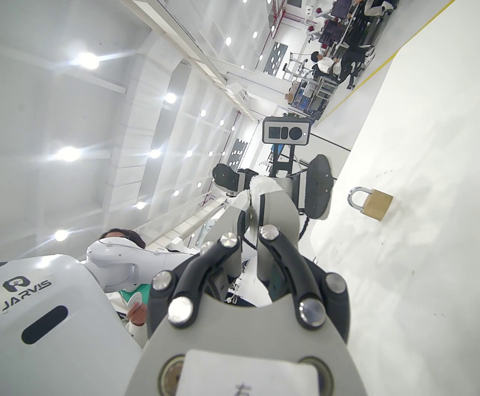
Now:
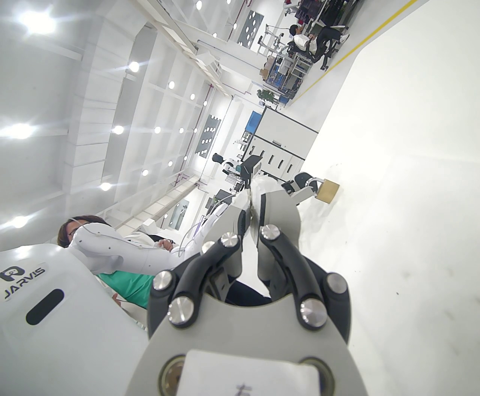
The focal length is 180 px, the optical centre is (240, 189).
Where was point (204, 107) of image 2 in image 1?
[232, 132]
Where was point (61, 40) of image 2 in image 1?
[108, 76]
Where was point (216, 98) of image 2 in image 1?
[243, 123]
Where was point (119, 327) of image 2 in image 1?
[123, 356]
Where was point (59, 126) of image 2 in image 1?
[103, 150]
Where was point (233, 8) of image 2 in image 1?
[259, 41]
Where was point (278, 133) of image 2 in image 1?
[305, 152]
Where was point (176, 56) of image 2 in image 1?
[208, 87]
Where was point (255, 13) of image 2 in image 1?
[280, 44]
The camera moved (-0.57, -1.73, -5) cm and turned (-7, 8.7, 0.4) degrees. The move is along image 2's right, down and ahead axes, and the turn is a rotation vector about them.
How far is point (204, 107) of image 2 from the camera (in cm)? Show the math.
In image 1: (232, 132)
Lens distortion: small
With the camera's turn undone = (232, 132) rotated by (7, -8.7, -0.4) degrees = (203, 105)
Shift in y = 105 − 107 = -2 px, too small to triangulate
Estimated depth ≈ 626.1 cm
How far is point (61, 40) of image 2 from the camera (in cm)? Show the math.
In image 1: (108, 76)
Lens distortion: too large to triangulate
Estimated depth ≈ 202.6 cm
